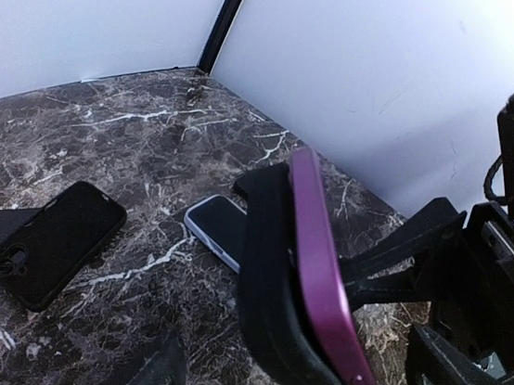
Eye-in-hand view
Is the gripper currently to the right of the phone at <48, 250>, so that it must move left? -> yes
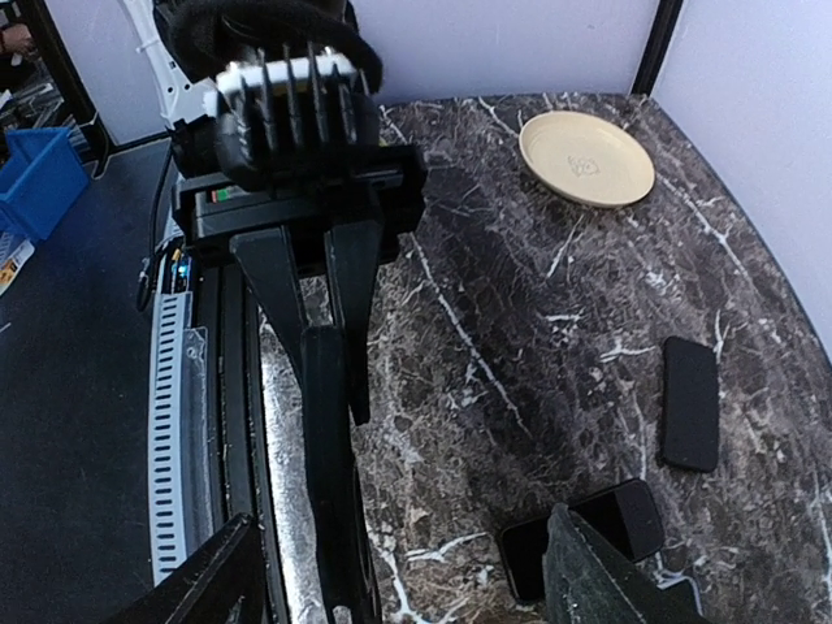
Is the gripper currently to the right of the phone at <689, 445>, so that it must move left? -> no
